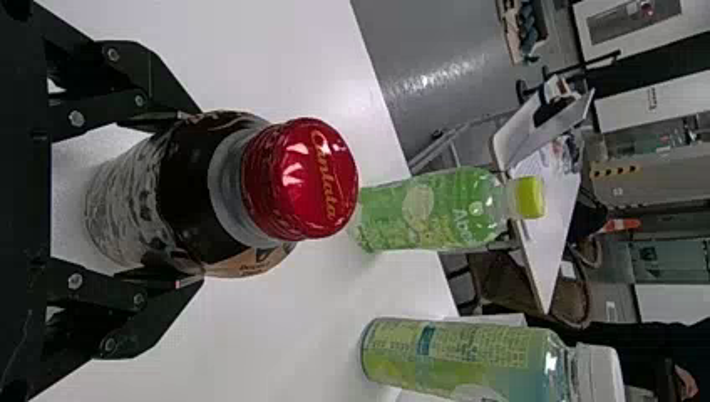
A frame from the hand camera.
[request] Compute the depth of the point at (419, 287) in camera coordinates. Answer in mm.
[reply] Around 391 mm.
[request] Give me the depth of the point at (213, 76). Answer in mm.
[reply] Around 239 mm.
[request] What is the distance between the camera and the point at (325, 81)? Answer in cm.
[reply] Around 32.6 cm.
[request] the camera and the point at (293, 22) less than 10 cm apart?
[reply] No.
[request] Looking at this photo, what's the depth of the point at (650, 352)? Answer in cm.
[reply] Around 162.7 cm.
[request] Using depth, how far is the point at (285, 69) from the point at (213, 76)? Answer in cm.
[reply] Around 6.8 cm.
